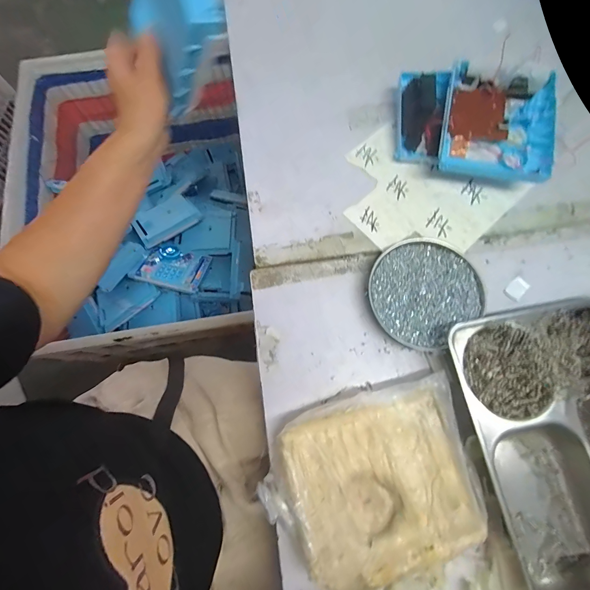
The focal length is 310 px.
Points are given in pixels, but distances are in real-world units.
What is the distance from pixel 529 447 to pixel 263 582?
358mm

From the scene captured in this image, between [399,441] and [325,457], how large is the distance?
0.080 meters

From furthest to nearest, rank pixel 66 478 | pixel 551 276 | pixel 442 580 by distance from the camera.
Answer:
1. pixel 551 276
2. pixel 442 580
3. pixel 66 478

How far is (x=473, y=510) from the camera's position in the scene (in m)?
0.304

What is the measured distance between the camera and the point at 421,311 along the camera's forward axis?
0.378 metres

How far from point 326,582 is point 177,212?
0.799m

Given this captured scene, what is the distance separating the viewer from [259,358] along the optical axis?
37.6cm

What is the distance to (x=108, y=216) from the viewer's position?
0.355 m

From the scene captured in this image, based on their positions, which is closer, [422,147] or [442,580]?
[442,580]

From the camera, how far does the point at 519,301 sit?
0.384m

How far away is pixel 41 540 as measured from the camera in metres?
0.184

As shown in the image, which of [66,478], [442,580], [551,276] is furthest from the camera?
[551,276]

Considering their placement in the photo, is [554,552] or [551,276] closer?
[554,552]

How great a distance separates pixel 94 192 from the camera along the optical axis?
13.42 inches

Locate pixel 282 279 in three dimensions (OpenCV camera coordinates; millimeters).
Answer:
(-16, -20, 402)

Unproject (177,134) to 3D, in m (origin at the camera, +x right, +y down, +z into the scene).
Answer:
(-0.427, -0.586, 1.121)

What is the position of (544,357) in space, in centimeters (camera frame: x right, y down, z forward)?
(25.7, 6.4, 31.5)

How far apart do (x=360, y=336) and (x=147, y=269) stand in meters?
0.567

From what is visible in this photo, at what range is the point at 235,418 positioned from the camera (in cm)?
40.7

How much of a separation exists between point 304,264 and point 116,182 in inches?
9.35

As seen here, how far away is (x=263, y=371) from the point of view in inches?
14.64

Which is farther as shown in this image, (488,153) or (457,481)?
(488,153)

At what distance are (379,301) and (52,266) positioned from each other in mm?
363
